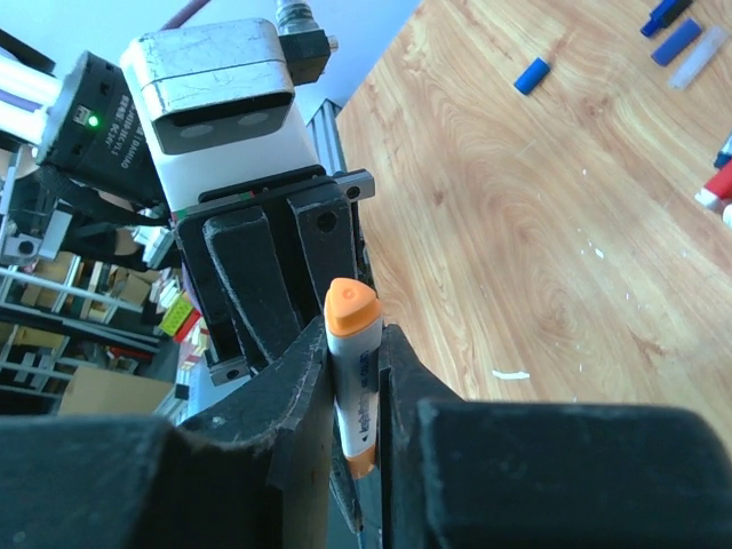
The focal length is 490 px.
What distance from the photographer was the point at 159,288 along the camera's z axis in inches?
151.19

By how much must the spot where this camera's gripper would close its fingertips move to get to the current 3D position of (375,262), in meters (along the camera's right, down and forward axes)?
(0.014, -0.031, 0.407)

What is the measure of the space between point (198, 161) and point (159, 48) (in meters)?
0.049

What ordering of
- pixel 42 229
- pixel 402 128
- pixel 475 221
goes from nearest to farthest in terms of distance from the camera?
pixel 475 221, pixel 402 128, pixel 42 229

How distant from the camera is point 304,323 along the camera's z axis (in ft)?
0.617

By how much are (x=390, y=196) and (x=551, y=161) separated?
8.65 inches

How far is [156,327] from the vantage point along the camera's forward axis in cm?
452.5

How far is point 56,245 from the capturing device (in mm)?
917

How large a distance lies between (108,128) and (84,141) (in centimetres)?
1.1

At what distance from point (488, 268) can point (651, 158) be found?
0.145 meters

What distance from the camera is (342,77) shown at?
2.703 ft

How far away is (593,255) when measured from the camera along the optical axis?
1.094ft

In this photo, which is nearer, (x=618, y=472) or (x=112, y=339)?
(x=618, y=472)

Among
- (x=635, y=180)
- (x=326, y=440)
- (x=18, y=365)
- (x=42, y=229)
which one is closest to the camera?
(x=326, y=440)

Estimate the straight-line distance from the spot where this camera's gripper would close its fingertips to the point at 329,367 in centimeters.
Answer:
3.4

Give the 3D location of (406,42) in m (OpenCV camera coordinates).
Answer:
(0.057, -0.322, 0.676)

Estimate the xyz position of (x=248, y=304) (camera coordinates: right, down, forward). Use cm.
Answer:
(-4.1, 1.1, 17.5)

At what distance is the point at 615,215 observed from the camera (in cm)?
32.9

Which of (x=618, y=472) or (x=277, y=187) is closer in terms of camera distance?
(x=618, y=472)

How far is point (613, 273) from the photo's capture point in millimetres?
316

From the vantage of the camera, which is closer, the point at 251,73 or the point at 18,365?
the point at 251,73

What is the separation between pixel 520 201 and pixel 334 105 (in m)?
0.542

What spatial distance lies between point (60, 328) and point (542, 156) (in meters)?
4.851

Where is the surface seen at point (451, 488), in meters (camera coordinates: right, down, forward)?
(0.005, 0.014, 0.031)

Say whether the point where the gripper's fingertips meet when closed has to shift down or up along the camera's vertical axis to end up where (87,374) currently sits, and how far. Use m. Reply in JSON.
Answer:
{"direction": "down", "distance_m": 0.688}

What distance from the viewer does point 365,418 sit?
0.435ft

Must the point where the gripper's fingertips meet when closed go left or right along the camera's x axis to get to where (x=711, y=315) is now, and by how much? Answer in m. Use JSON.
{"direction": "right", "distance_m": 0.192}
